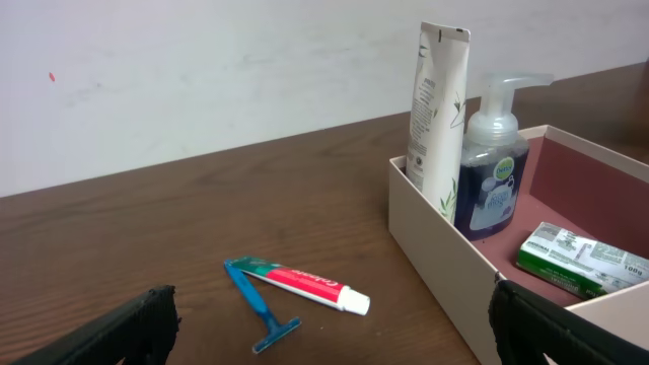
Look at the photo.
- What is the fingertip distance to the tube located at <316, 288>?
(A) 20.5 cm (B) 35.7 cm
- A
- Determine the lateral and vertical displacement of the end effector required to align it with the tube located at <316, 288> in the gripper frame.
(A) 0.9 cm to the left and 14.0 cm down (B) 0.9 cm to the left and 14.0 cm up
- A
